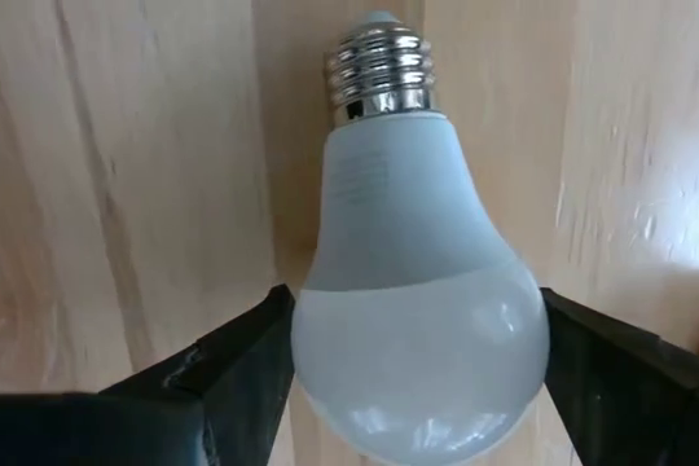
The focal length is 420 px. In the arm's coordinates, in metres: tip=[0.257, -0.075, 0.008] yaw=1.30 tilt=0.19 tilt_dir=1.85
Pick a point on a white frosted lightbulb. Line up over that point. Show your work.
White frosted lightbulb: at (408, 260)
Where the gripper would land: (417, 306)
Offset right in the picture ≈ -0.009 m
Offset up in the picture ≈ 0.020 m
Picture right, in the arm's axes = (cos(yaw), sin(yaw)) = (cos(1.30), sin(1.30)) = (0.267, 0.964)
Picture up, in the arm's axes = (-sin(yaw), cos(yaw)) = (-0.964, 0.267)
Move = offset right * picture right + offset up * picture up = -0.009 * (0.267, 0.964) + 0.020 * (-0.964, 0.267) = (-0.022, -0.003) m
New position = tip + move = (0.257, -0.075) + (-0.022, -0.003) = (0.235, -0.078) m
Length of the move = sqrt((-0.022)^2 + (-0.003)^2) = 0.022 m
Lined up before the move (within 0.02 m)? 0.022 >= 0.02, so no
